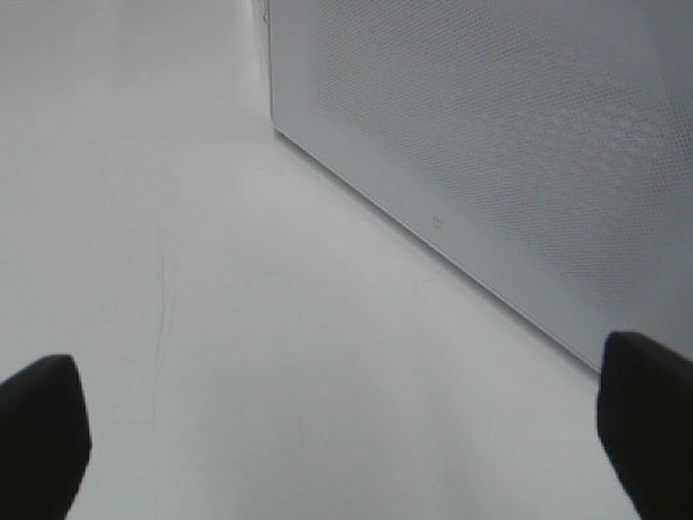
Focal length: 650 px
pixel column 591, row 332 camera depth	39 cm
more distant of pixel column 407, row 42 / pixel column 526, row 28	pixel column 407, row 42
far object pixel column 423, row 411 vs pixel column 637, row 22	pixel column 423, row 411
farther of pixel column 650, row 4 and pixel column 235, row 7	pixel column 235, row 7
true distance pixel column 526, row 28 to pixel column 423, row 411	22 cm
